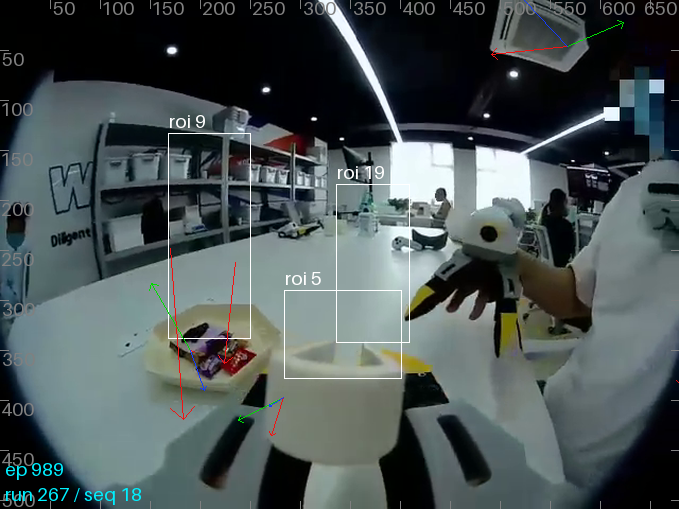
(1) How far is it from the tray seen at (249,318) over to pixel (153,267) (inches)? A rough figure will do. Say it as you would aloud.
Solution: twenty-six inches
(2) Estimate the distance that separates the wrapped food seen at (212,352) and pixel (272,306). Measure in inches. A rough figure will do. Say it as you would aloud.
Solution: seven inches
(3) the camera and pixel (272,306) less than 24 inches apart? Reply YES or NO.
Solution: YES
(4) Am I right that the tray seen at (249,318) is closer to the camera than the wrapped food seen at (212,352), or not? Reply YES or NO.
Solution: NO
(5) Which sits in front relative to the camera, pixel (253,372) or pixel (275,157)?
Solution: pixel (253,372)
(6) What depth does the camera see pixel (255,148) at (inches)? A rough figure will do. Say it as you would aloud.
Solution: one hundred six inches
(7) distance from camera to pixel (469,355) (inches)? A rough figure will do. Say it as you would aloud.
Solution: ten inches
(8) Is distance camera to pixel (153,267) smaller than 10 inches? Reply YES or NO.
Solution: NO
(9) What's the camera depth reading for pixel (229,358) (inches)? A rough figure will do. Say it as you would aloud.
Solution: nine inches
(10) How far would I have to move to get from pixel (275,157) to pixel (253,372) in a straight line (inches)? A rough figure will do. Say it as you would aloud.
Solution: one hundred forty-six inches
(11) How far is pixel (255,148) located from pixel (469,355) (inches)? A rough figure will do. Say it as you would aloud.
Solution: one hundred twenty-seven inches
